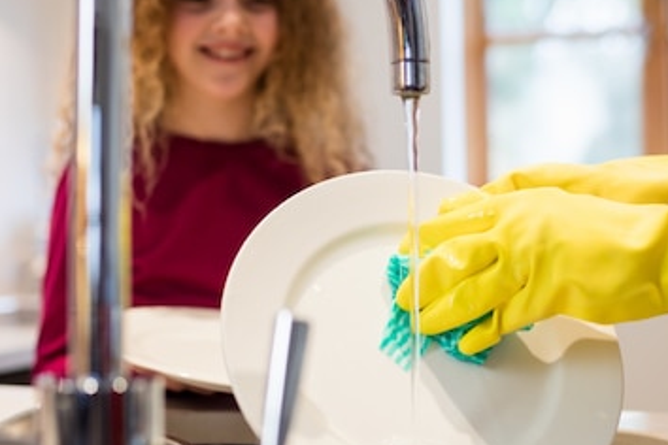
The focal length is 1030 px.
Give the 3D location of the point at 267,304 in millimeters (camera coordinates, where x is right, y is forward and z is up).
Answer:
(-50, 756, -61)

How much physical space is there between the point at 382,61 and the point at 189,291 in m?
2.35

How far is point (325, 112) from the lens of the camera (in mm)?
1650

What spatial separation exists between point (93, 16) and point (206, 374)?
1.93 ft

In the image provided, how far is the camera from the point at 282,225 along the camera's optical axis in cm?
79

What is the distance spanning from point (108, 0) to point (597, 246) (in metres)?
0.35

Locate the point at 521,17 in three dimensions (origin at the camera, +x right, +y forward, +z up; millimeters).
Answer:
(720, 3964, 786)

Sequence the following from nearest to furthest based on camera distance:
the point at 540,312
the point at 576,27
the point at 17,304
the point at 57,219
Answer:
the point at 540,312
the point at 57,219
the point at 17,304
the point at 576,27

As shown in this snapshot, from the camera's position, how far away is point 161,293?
146cm

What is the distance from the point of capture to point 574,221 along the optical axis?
0.65 meters

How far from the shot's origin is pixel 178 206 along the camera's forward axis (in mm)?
1552

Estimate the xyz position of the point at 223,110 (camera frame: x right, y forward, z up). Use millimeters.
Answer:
(-176, 1626, 178)

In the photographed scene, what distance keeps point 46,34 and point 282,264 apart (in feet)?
6.37

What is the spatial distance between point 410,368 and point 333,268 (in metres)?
0.11

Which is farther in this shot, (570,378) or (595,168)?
(595,168)

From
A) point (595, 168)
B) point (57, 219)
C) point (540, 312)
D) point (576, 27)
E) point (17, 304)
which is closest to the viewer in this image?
point (540, 312)

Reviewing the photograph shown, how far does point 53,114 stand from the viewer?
102 inches

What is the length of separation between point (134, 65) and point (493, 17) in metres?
2.69

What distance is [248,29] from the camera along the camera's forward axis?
1485 mm

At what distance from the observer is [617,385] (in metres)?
0.70

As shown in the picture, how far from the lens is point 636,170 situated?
852mm

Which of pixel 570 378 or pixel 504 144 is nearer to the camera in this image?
pixel 570 378

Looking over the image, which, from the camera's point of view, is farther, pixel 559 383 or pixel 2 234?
pixel 2 234
